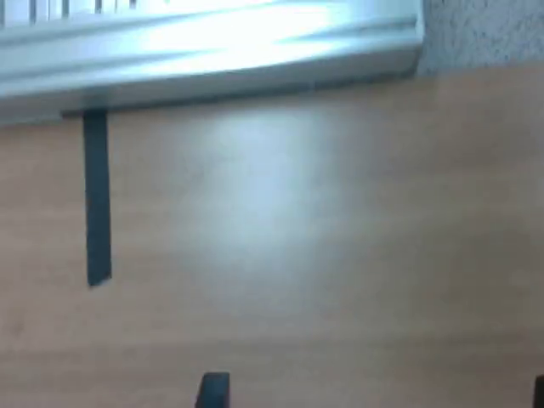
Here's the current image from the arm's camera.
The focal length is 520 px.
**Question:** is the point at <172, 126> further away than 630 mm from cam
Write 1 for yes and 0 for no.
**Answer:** 0

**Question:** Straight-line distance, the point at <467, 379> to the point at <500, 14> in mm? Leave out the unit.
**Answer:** 991

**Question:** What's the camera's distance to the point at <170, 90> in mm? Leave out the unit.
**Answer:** 444

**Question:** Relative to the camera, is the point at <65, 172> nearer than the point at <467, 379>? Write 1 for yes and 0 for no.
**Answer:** 0

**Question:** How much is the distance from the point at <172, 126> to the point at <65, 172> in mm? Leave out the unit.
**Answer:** 111

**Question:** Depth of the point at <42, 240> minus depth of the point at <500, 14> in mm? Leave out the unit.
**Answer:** -670

